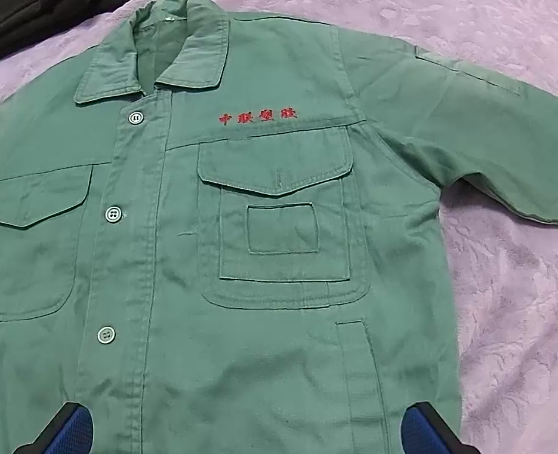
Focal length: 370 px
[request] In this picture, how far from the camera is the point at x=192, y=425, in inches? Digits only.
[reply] 9.2
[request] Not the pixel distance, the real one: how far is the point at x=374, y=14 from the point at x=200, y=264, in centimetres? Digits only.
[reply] 38.5
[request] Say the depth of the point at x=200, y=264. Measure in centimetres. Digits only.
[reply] 29.0
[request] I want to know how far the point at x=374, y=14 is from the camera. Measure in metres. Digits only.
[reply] 0.413
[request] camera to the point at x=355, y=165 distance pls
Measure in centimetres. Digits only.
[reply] 32.2
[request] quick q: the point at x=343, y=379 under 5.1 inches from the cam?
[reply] no
